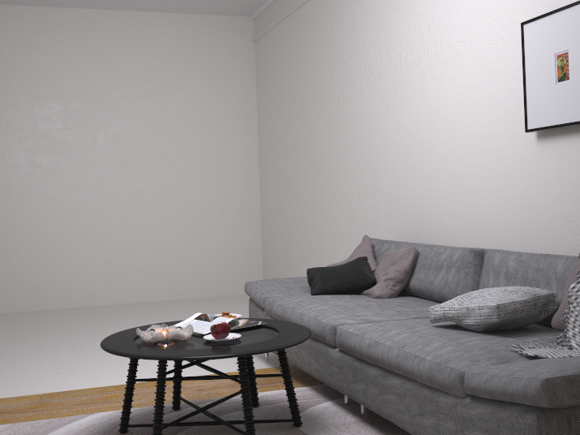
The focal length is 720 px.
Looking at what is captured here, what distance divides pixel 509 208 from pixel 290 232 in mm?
3591

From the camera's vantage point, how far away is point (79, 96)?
765cm

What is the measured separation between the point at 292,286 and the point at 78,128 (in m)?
3.94

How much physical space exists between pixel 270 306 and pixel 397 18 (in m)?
2.28

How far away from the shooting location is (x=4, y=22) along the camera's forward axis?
24.2 ft

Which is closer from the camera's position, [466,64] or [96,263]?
[466,64]

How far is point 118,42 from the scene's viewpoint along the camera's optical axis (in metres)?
7.77

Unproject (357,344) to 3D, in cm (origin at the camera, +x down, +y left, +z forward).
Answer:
(56, -30, 323)

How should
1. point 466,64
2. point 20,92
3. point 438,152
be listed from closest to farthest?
point 466,64, point 438,152, point 20,92

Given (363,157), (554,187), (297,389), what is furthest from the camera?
(363,157)

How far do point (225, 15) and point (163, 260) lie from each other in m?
2.88

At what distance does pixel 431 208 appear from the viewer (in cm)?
481

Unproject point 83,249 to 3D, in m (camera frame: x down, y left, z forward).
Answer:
(0.34, 2.21, 7.68)

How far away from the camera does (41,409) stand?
3735 mm

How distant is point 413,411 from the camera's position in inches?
110

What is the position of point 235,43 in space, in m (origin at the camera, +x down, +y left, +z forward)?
(-2.01, 0.63, 8.23)

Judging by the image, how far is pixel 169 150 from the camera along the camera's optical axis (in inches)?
314

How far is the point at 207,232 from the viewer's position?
8.14 metres

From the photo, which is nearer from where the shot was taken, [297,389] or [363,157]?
[297,389]

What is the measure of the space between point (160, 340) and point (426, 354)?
1134 millimetres

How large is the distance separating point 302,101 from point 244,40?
1.74 m

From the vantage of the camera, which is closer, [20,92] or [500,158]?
[500,158]

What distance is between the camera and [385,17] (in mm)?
5283
